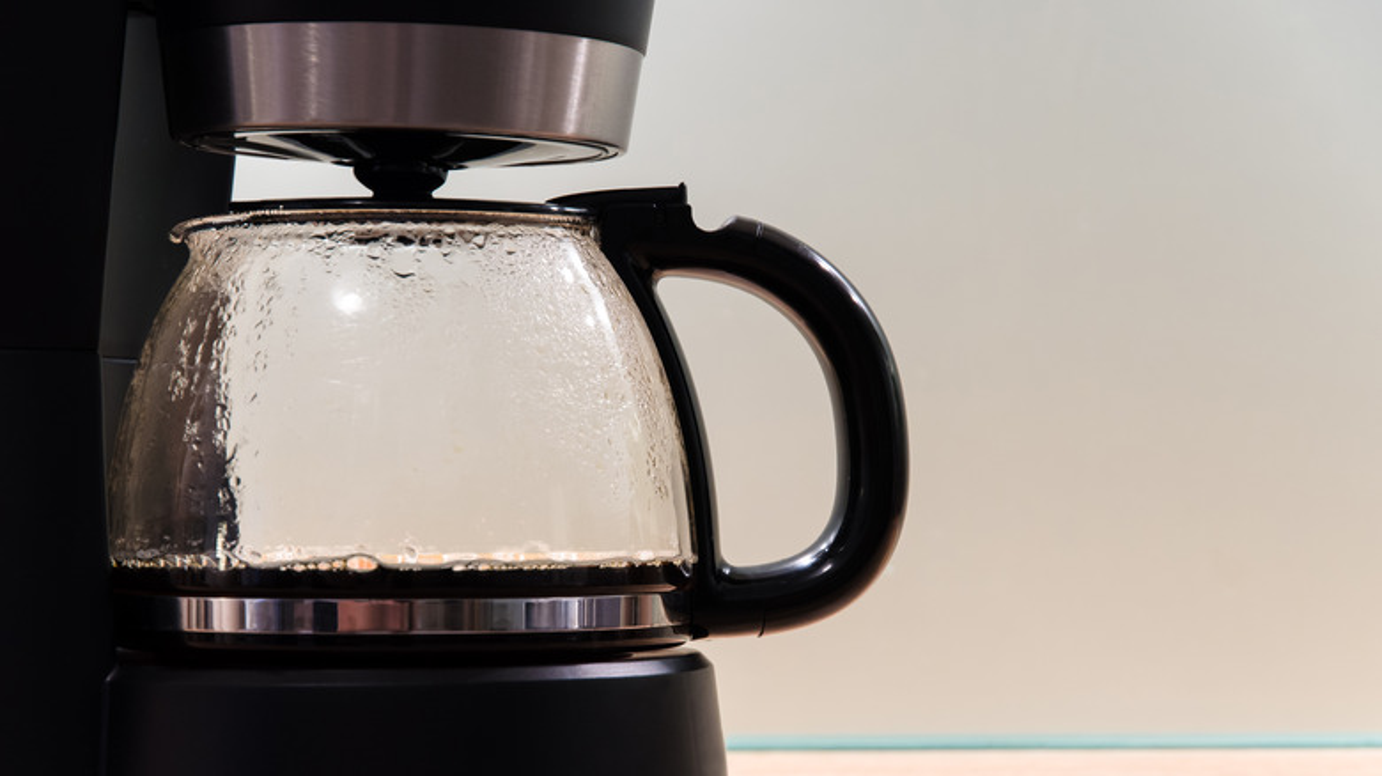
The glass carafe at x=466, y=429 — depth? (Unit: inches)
Depth: 24.2 in.

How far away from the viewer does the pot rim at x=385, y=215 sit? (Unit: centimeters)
Roughly 63.0 cm.

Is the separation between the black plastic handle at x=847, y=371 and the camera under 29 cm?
No

